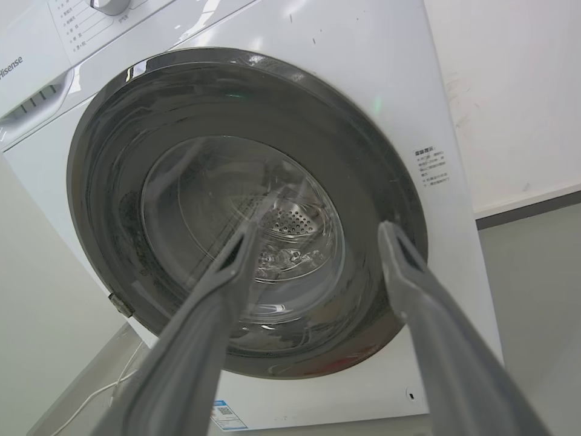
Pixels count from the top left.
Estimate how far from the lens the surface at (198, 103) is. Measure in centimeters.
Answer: 34.1 centimeters
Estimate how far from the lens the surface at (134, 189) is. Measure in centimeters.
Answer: 43.6 centimeters
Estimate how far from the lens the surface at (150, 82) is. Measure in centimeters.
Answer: 34.1 centimeters
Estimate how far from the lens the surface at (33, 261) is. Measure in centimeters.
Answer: 112.1 centimeters
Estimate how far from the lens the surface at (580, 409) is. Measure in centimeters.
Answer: 43.9 centimeters
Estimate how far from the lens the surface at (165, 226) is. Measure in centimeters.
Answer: 48.8 centimeters
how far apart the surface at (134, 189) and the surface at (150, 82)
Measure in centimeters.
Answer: 16.0 centimeters
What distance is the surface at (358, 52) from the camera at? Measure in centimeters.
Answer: 30.4 centimeters
